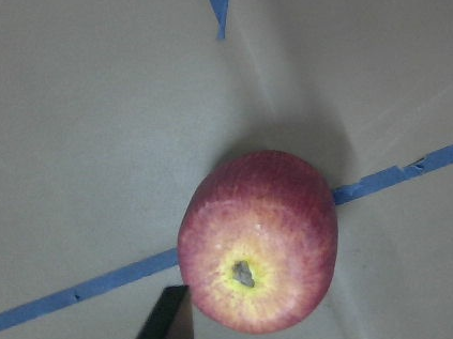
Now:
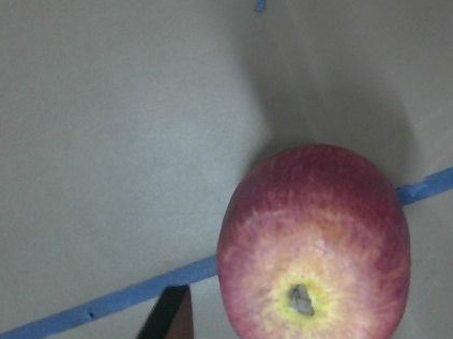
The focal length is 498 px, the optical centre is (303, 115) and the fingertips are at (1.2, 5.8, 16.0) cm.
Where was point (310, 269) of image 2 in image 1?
[250, 247]
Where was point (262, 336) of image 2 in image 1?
[212, 303]
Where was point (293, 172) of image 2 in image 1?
[241, 171]
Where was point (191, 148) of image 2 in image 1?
[163, 153]
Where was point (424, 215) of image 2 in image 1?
[361, 211]
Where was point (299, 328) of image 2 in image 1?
[241, 297]
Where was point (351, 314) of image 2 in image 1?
[283, 285]
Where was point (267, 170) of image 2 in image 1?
[221, 170]
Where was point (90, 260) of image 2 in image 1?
[77, 249]
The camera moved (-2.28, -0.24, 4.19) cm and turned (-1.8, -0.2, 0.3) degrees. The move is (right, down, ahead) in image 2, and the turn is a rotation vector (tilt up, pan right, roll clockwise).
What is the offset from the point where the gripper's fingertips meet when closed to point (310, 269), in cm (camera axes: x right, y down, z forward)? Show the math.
Same point in image 1: (250, 247)
Lens distortion: small
Corrected for the turn = (250, 247) rotated by (1.8, 0.2, -0.3) degrees = (253, 231)
Shift in x = 253 − 310 = -57 px
Pixels from centre = 253 − 303 = -50 px
Depth = (focal length × move right − pixels from centre × move ahead) / shift = (498 × (-2.28) − (-50) × 4.19) / (-57) = (-1135.44 − (-209.5)) / (-57) = -925.94 / (-57) = 16.2 cm
Right of the camera = (x − centre x) × depth / focal length = (310 − 303) × 16.2 / 498 = 0.2 cm
Down from the camera = (y − centre y) × depth / focal length = (269 − 115) × 16.2 / 498 = 5.0 cm
Offset = (right, down, depth) − fingertips = (0.2, 5.0, 16.2) − (1.2, 5.8, 16.0) = (-1.0, -0.8, 0.2) cm
Would the fingertips close on that exact spot? yes
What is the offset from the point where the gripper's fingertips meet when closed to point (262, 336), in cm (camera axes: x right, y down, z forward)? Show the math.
Same point in image 1: (212, 303)
Lens distortion: small
Corrected for the turn = (212, 303) rotated by (1.8, 0.2, -0.3) degrees = (216, 286)
Shift in y = 286 − 336 = -50 px
Pixels from centre = 286 − 115 = 171 px
Depth = (focal length × move down − pixels from centre × move ahead) / shift = (498 × (-0.24) − 171 × 4.19) / (-50) = (-119.52 − 716.49) / (-50) = -836.01 / (-50) = 16.7 cm
Right of the camera = (x − centre x) × depth / focal length = (262 − 303) × 16.7 / 498 = -1.4 cm
Down from the camera = (y − centre y) × depth / focal length = (336 − 115) × 16.7 / 498 = 7.4 cm
Offset = (right, down, depth) − fingertips = (-1.4, 7.4, 16.7) − (1.2, 5.8, 16.0) = (-2.6, 1.6, 0.7) cm
Would the fingertips close on that exact spot? maybe
